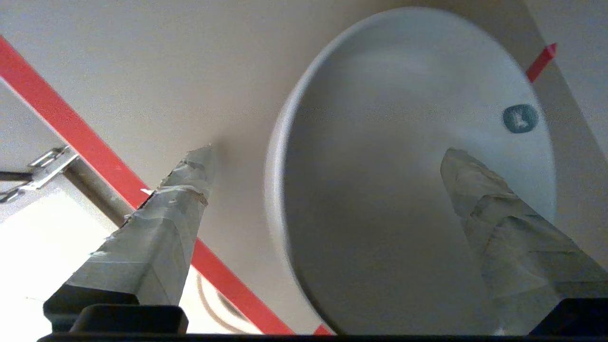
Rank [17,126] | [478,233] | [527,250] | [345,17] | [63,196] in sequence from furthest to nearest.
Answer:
[63,196] → [17,126] → [345,17] → [478,233] → [527,250]

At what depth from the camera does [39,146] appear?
1.040 feet

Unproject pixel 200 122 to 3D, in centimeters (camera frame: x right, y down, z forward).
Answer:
(-4.3, -2.2, 12.7)

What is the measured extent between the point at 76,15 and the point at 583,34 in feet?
0.90

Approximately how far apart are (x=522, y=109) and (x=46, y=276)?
663mm

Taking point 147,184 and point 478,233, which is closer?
point 478,233

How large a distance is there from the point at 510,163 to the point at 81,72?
169 millimetres

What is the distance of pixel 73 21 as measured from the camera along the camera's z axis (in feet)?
0.36

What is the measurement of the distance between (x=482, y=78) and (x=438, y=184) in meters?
0.05

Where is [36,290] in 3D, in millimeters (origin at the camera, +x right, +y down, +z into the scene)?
(-434, 187, 496)

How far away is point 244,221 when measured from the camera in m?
0.14

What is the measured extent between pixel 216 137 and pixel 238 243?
1.83 inches

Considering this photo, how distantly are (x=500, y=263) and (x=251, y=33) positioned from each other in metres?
0.12

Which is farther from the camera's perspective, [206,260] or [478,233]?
[206,260]

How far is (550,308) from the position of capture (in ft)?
0.23

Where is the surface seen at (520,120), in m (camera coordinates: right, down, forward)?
(0.084, -0.021, 0.120)

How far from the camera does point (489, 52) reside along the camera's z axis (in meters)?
0.11

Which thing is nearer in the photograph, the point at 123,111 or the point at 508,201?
the point at 508,201

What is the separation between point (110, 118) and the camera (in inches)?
4.60

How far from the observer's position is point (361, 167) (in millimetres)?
134

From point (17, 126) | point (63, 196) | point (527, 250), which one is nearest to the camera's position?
point (527, 250)

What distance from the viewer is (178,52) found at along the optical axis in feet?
0.40

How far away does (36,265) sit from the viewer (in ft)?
1.63
